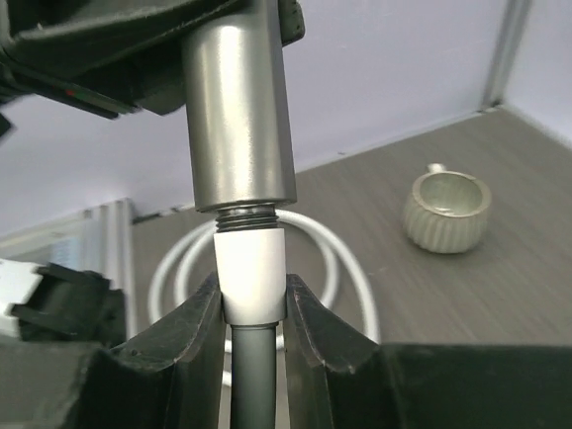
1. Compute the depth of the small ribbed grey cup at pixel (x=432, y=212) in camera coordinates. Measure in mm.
Close to 455 mm.
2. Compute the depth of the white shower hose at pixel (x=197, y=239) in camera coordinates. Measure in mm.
Close to 585 mm.
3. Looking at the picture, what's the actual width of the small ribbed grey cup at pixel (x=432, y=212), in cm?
9.5 cm wide.
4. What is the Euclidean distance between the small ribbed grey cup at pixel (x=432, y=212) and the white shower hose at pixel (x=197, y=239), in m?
Somewhere around 0.327 m.
